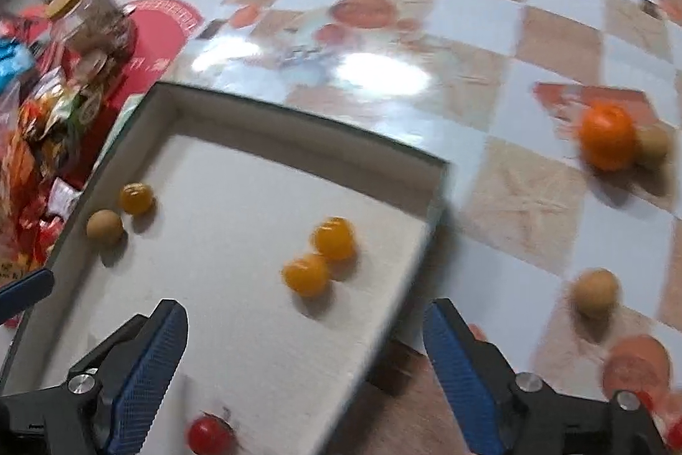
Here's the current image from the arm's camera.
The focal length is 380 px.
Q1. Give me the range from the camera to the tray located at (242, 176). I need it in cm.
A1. 23.6 cm

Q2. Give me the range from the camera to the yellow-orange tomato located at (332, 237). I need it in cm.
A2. 18.6 cm

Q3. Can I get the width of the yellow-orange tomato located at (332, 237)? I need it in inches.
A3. 0.8 in

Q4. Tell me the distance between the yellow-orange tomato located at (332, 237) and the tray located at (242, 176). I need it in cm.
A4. 8.0 cm

